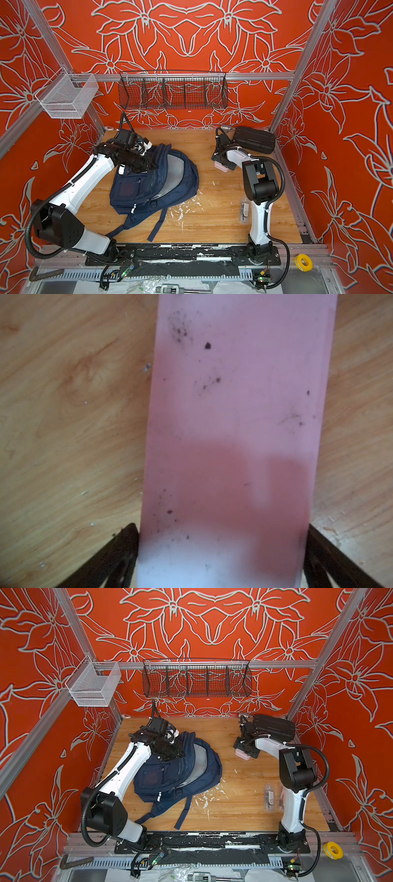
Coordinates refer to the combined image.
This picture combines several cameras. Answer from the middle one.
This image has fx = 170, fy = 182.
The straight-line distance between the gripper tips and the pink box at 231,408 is 0.07m.
